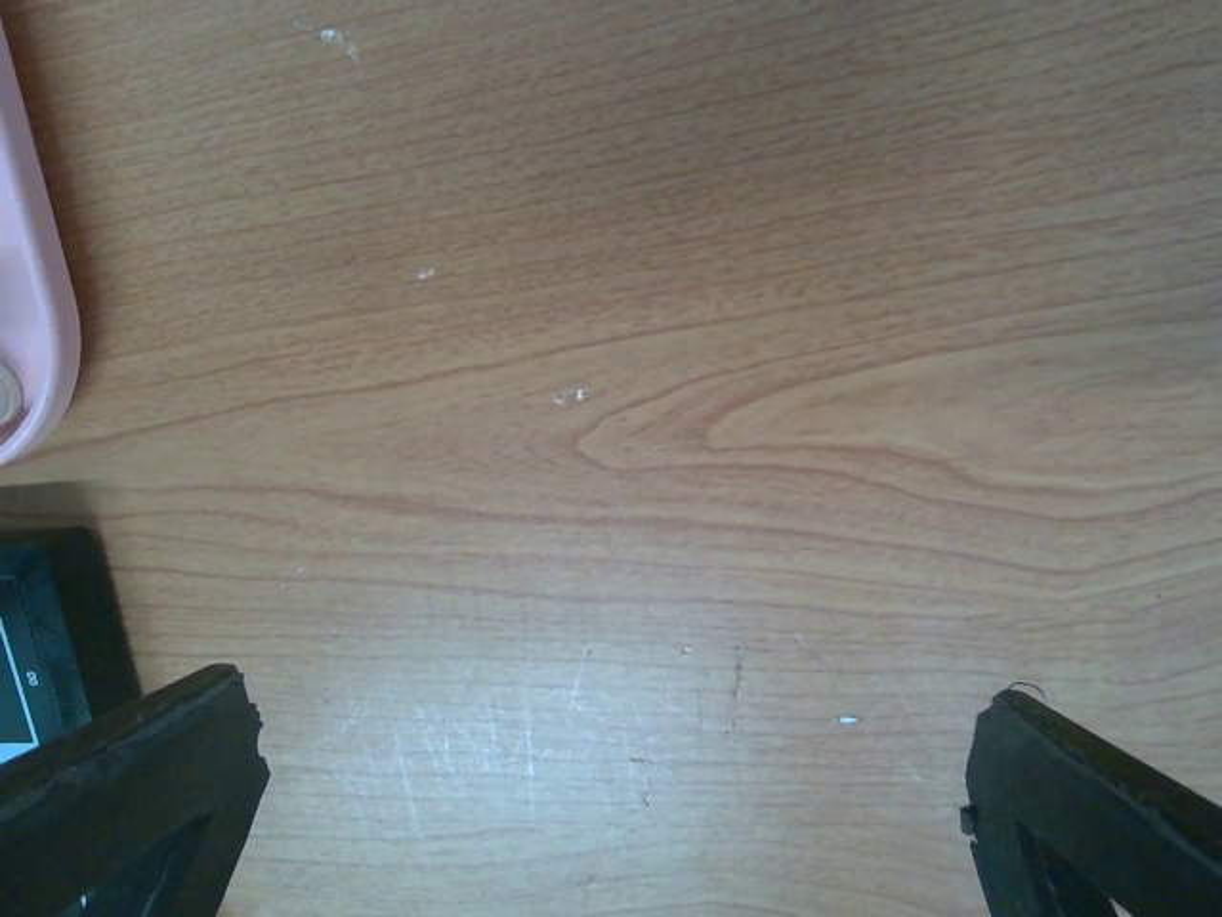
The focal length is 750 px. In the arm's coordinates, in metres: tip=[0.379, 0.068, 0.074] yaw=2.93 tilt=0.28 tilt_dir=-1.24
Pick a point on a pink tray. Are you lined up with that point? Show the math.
Pink tray: at (41, 325)
Where the gripper would land: (666, 556)
Offset right in the picture ≈ -0.128 m
Offset up in the picture ≈ 0.047 m
Picture right, in the arm's axes = (cos(yaw), sin(yaw)) = (cos(2.93), sin(2.93)) = (-0.978, 0.210)
Picture up, in the arm's axes = (-sin(yaw), cos(yaw)) = (-0.210, -0.978)
Move = offset right × picture right + offset up × picture up = -0.128 × (-0.978, 0.210) + 0.047 × (-0.210, -0.978) = (0.115, -0.073) m
Goal = tip + move = (0.379, 0.068) + (0.115, -0.073) = (0.494, -0.005) m
Length of the move = √(0.115² + (-0.073)²) = 0.136 m
Lined up (within 0.02 m)? 0.136 ≥ 0.02, so no
